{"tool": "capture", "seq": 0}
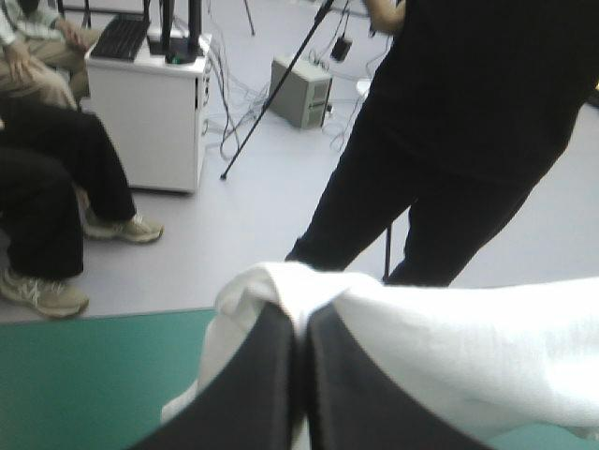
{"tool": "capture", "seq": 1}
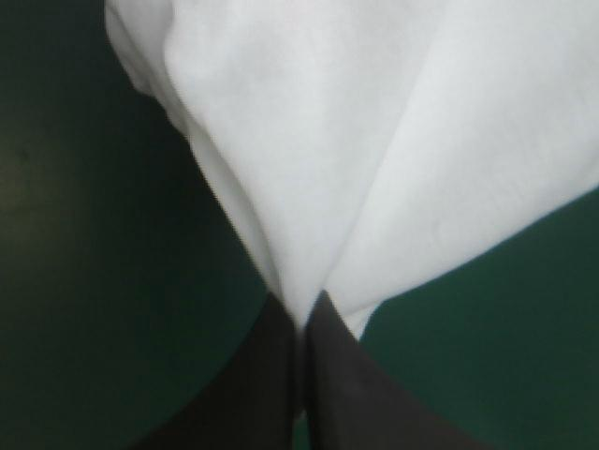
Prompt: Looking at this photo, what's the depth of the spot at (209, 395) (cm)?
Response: 7 cm

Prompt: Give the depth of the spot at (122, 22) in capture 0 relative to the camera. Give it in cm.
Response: 197 cm

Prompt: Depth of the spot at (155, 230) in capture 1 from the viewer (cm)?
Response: 19 cm

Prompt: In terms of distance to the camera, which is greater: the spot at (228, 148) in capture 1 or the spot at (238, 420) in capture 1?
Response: the spot at (228, 148) in capture 1

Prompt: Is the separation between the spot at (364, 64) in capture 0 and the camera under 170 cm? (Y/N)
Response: N

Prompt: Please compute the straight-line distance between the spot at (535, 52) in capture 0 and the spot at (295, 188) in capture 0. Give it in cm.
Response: 151 cm

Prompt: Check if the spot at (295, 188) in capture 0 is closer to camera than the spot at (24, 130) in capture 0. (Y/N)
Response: N

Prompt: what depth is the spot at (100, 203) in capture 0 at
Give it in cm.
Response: 155 cm

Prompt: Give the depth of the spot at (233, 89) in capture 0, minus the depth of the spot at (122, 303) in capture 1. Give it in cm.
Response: 270 cm

